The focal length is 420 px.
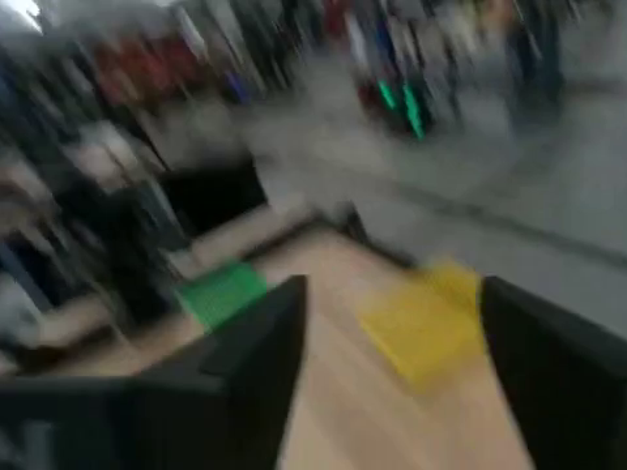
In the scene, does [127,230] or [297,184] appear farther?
[297,184]

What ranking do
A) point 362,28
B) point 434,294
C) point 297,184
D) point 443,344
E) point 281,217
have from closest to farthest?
1. point 443,344
2. point 434,294
3. point 281,217
4. point 297,184
5. point 362,28

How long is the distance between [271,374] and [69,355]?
28.35 inches

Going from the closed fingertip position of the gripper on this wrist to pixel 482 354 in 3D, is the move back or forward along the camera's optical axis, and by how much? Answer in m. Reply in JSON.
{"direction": "forward", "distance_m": 0.352}

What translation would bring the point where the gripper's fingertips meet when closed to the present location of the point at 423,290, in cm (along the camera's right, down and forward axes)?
(12.7, 5.6, 43.9)

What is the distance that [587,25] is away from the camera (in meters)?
3.421

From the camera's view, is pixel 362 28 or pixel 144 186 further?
pixel 362 28

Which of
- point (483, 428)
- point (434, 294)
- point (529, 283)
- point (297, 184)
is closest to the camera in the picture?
point (483, 428)

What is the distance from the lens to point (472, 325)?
47.9cm

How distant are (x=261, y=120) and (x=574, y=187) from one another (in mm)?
3227

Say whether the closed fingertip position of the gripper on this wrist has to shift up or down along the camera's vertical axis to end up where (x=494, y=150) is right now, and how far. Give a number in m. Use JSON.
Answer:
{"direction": "up", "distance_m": 0.582}

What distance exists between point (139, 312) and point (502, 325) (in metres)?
0.704

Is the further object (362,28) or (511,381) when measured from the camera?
(362,28)

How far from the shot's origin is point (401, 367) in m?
0.470

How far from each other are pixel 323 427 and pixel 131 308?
0.409 m

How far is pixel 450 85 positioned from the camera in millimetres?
3399

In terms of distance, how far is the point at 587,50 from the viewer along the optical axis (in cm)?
323.5

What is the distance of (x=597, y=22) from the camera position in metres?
3.373

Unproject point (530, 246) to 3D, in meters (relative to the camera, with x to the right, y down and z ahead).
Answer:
(0.981, 0.050, 1.816)

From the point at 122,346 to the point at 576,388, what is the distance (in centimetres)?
69.9

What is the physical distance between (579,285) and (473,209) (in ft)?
2.438

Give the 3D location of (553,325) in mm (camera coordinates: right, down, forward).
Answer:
(46, 17, 76)

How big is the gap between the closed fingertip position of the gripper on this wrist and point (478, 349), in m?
0.408

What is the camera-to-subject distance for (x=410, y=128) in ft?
11.724

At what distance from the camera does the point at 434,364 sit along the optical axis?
0.460m

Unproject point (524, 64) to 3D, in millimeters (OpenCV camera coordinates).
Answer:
(1555, -1256, 2954)

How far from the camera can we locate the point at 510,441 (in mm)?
371
